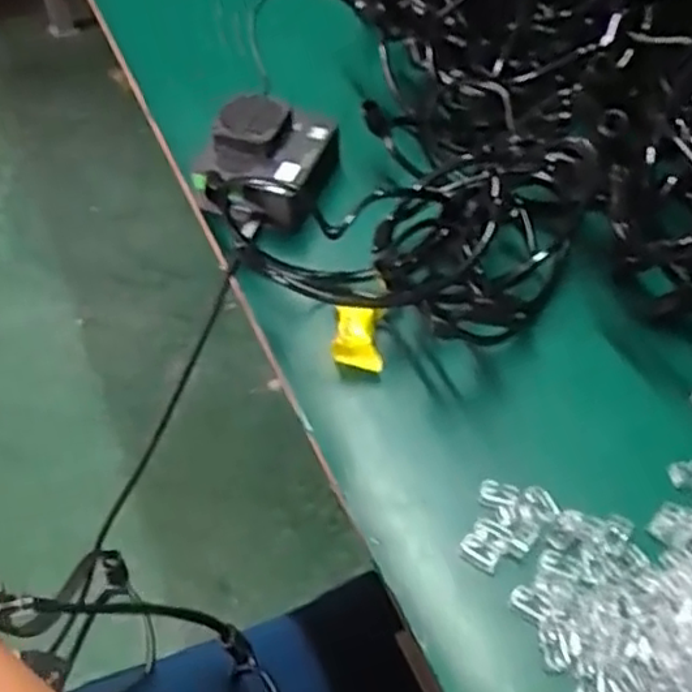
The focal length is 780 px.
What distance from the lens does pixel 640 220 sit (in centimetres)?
40.7

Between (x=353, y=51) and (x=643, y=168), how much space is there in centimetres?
28.5

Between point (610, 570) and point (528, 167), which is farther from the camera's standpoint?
point (528, 167)

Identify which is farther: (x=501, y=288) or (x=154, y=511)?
(x=154, y=511)

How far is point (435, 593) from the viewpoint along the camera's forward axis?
0.35 metres

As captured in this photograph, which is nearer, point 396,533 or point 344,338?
point 396,533

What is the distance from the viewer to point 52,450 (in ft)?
4.12

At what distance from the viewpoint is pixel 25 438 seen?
126.3cm

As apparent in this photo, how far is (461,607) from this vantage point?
344mm

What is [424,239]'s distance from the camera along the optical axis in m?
0.46

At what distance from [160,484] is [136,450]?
7.2cm

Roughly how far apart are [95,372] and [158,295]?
0.606ft

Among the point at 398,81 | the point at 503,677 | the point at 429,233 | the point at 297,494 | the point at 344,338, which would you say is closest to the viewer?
the point at 503,677

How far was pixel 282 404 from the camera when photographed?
1.28 metres

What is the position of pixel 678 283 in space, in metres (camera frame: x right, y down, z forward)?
(0.176, -0.033, 0.424)

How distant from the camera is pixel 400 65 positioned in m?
0.57

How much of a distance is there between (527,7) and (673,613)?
0.35 metres

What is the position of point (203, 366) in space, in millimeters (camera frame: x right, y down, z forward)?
(-245, 36, 1319)

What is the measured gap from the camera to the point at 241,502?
1.19m

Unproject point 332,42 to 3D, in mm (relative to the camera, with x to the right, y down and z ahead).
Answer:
(-11, -227, 587)

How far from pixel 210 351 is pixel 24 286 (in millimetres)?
457

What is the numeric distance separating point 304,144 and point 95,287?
1110 mm

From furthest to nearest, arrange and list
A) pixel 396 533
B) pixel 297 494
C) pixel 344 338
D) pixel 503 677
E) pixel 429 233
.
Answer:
1. pixel 297 494
2. pixel 429 233
3. pixel 344 338
4. pixel 396 533
5. pixel 503 677
